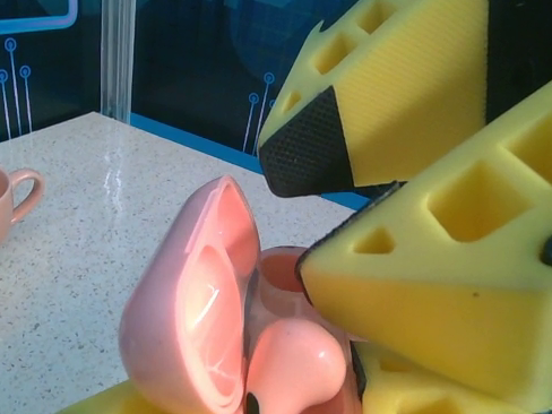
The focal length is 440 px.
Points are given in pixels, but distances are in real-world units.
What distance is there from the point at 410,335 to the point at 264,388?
0.076 feet

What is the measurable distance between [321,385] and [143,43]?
2.566 ft

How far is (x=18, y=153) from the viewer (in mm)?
598

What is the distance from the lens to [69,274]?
0.429 meters

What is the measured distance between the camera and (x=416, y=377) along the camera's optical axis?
0.070 metres

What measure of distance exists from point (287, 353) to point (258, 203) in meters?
0.552

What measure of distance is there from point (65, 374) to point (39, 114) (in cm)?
47.0

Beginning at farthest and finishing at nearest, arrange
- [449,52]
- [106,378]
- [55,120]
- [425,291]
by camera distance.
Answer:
[55,120] > [106,378] > [449,52] > [425,291]

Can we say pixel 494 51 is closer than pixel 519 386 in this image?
No

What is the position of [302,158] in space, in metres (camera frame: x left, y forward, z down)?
(-0.006, 0.099, -0.011)

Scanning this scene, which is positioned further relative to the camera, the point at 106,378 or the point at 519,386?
the point at 106,378

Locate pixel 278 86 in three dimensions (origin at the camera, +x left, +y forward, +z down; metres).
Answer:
(-0.005, 0.693, -0.189)

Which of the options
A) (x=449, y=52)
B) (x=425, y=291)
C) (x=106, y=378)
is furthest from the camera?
(x=106, y=378)

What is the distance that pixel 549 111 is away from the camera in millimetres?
56

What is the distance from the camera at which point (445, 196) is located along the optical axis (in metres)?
0.062

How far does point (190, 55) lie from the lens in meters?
0.725

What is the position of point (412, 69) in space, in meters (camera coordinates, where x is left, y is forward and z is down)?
(-0.029, 0.093, -0.029)

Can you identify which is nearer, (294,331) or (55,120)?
(294,331)

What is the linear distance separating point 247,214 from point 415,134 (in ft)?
0.143

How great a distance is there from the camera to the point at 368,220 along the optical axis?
6.6 cm

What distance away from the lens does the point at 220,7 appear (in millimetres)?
674

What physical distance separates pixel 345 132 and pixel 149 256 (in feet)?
1.352

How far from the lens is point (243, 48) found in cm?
68.8
